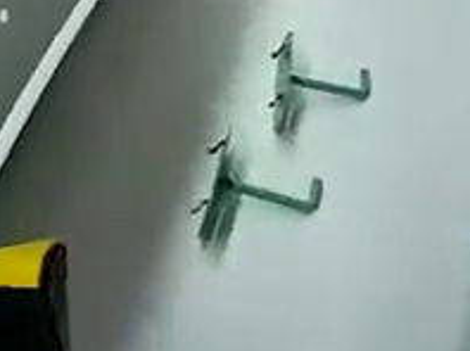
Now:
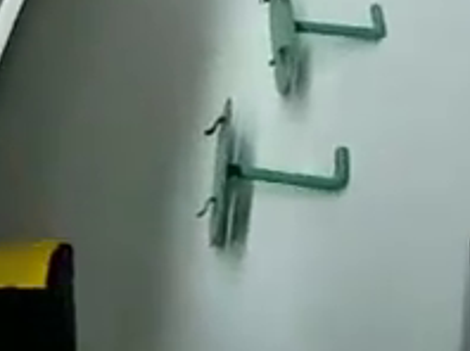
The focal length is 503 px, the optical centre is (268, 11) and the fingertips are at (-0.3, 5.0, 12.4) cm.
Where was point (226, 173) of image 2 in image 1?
[219, 183]
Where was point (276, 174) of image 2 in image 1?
[262, 191]
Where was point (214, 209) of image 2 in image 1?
[206, 210]
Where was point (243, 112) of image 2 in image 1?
[241, 140]
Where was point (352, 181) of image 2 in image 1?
[323, 206]
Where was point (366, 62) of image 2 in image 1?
[352, 115]
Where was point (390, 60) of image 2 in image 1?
[374, 115]
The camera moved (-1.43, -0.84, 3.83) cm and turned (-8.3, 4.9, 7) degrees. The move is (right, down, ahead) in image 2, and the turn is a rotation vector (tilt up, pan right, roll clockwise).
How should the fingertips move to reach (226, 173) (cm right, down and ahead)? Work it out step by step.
In image 1: (219, 183)
Lens distortion: small
With the camera's turn undone = (219, 183) rotated by (8.3, -4.9, -7) degrees = (194, 113)
Disparity in y = 113 − 173 = -60 px
Pixels from centre = 113 − 11 = 102 px
Depth = (focal length × move down − pixels from centre × move ahead) ÷ disparity = (503 × (-0.84) − 102 × 3.83) ÷ (-60) = (-422.52 − 390.66) ÷ (-60) = -813.18 ÷ (-60) = 13.6 cm
Right of the camera ≈ -1.2 cm
Down from the camera ≈ 4.6 cm
From the fingertips = (right, down, depth) − fingertips = (-1.2, 4.6, 13.6) − (-0.3, 5.0, 12.4) = (-0.9, -0.4, 1.2) cm
Would the fingertips close on that exact spot? maybe
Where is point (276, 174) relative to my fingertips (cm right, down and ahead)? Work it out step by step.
In image 1: (262, 191)
Lens distortion: small
With the camera's turn undone = (262, 191) rotated by (8.3, -4.9, -7) degrees = (237, 115)
Disparity in y = 115 − 174 = -59 px
Pixels from centre = 115 − 11 = 104 px
Depth = (focal length × move down − pixels from centre × move ahead) ÷ disparity = (503 × (-0.84) − 104 × 3.83) ÷ (-59) = (-422.52 − 398.32) ÷ (-59) = -820.84 ÷ (-59) = 13.9 cm
Right of the camera ≈ 0.2 cm
Down from the camera ≈ 4.7 cm
From the fingertips = (right, down, depth) − fingertips = (0.2, 4.7, 13.9) − (-0.3, 5.0, 12.4) = (0.5, -0.3, 1.5) cm
Would the fingertips close on that exact spot? maybe
